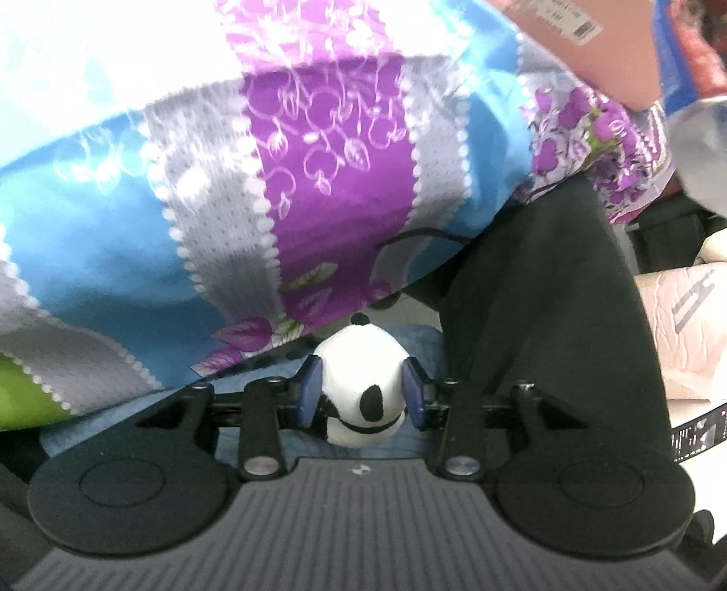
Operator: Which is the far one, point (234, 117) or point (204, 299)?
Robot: Point (204, 299), it's more distant.
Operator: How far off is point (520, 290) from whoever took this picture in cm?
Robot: The depth is 22.2 cm.
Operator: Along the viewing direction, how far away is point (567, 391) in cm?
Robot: Looks like 16.3 cm.
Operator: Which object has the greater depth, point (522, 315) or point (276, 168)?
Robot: Point (522, 315) lies farther out.
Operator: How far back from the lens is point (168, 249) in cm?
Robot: The depth is 12.9 cm.
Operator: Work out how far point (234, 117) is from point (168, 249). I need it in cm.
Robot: That's roughly 6.2 cm.
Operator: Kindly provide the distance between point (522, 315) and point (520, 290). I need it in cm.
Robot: Somewhere around 1.9 cm.
